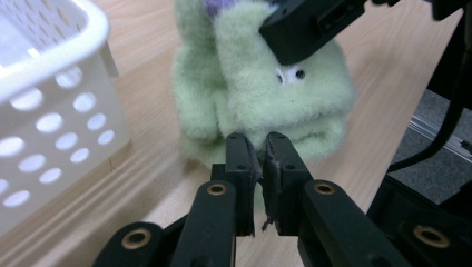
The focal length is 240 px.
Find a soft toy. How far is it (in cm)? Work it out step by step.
Pixel: (248, 96)
Edge pixels: (174, 82), (351, 82)
Span in the image = 351 - 174 = 177 px
Real span ≈ 8.7 cm
Depth = focal length × real span / span in the image = 240 × 8.7 / 177 = 11.8 cm
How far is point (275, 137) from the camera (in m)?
0.096
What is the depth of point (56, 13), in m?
0.109
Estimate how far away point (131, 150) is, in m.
0.149
